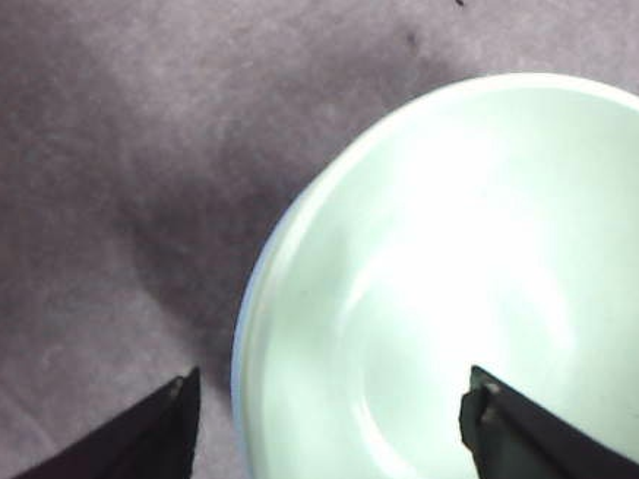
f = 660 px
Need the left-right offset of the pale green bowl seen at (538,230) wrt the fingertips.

Right 66mm.

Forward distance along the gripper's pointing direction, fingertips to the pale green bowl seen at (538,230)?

Approx. 88mm.

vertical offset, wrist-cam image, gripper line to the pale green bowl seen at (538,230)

Up 5mm.

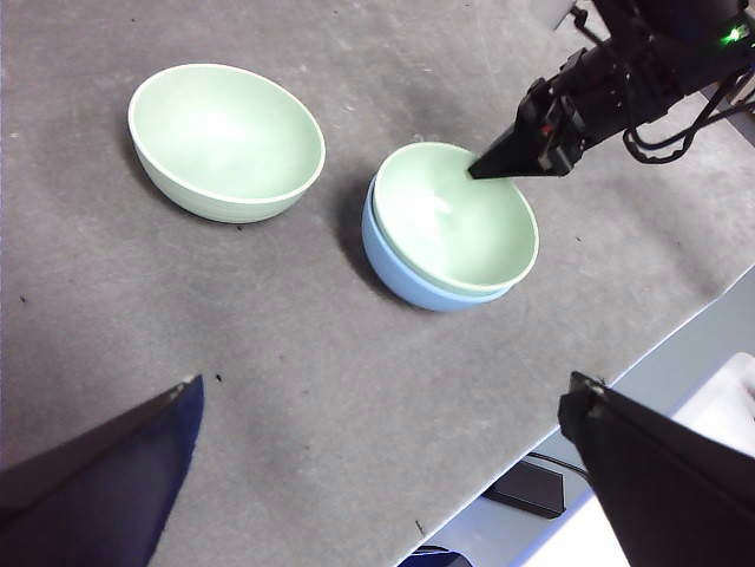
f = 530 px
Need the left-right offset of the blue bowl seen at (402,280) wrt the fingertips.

Right 12mm.

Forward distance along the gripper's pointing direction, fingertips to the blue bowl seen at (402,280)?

Approx. 248mm.

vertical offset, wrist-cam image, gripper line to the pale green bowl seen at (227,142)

Up 27mm.

